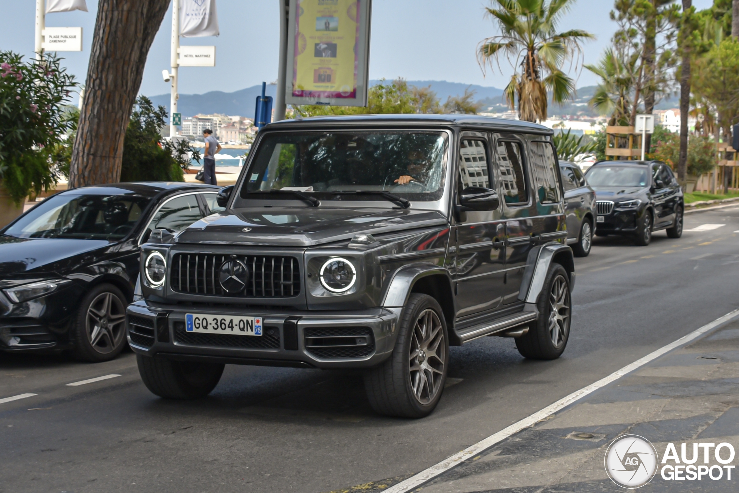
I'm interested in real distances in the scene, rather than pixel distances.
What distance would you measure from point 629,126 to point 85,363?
29168 mm

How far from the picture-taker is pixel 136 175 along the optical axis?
15.3 m

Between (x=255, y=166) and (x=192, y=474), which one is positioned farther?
(x=255, y=166)

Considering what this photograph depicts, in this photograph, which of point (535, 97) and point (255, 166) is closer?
point (255, 166)

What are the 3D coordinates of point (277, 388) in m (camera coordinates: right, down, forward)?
(-0.69, 1.06, 6.79)

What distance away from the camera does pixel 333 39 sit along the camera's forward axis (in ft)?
47.9

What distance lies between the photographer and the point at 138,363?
20.0ft

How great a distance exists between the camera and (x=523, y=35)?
2647 centimetres

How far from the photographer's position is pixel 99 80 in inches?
533

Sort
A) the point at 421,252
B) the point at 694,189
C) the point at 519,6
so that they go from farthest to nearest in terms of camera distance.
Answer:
the point at 694,189, the point at 519,6, the point at 421,252

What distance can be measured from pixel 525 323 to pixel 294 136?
2378mm

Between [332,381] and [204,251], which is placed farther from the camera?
[332,381]

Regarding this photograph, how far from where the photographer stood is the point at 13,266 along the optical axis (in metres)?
7.56

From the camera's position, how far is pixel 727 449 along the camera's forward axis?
511 cm

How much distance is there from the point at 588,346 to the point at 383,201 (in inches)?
126

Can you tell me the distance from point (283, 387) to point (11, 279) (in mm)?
2512

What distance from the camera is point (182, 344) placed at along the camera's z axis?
550cm

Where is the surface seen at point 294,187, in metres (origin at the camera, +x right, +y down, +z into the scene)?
(-0.55, -0.43, 6.67)

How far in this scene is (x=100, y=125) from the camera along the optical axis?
13594 mm

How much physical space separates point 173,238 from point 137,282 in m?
0.43

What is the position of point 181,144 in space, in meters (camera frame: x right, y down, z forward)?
(-3.23, -1.76, 15.57)

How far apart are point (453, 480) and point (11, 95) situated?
1060 centimetres

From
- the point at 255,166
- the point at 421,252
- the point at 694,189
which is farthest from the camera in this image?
the point at 694,189
